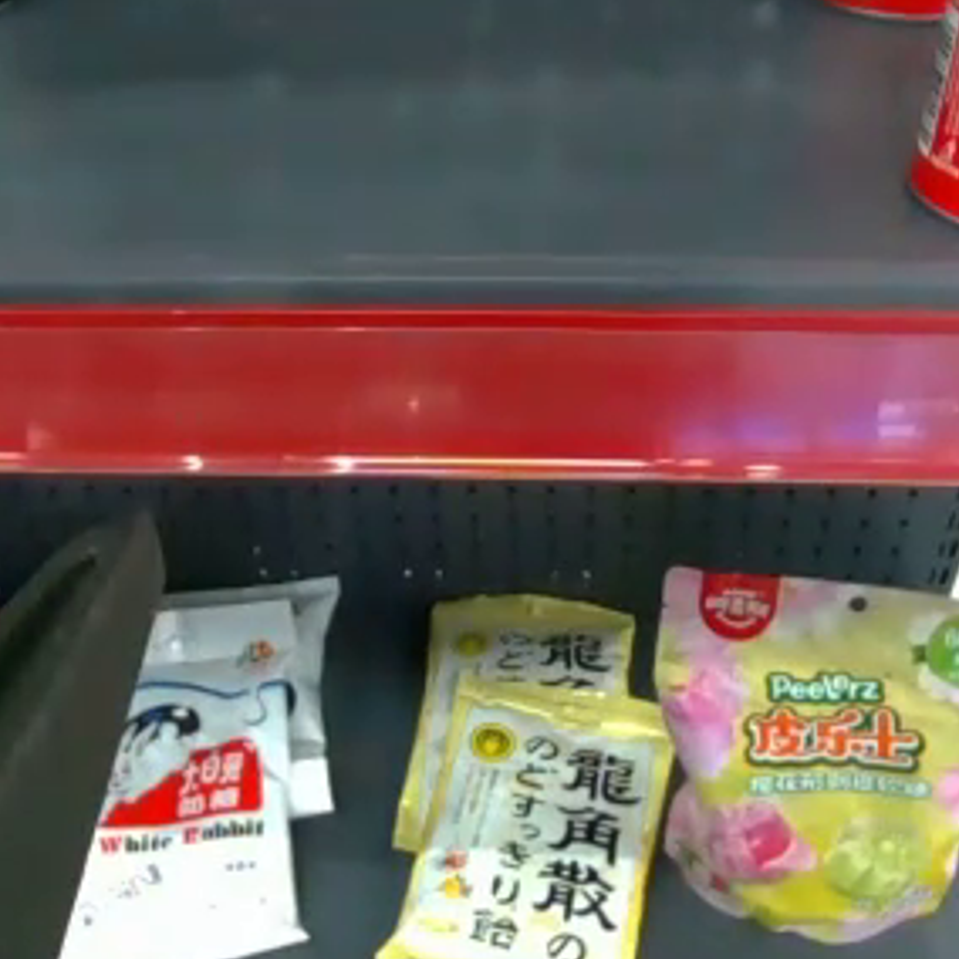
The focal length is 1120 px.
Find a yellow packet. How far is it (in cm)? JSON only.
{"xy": [555, 771], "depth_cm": 64.7}
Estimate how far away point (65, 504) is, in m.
0.725
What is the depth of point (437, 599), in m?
0.767
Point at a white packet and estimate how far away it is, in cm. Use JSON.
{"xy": [187, 886], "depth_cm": 59.9}
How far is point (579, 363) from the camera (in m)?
0.256
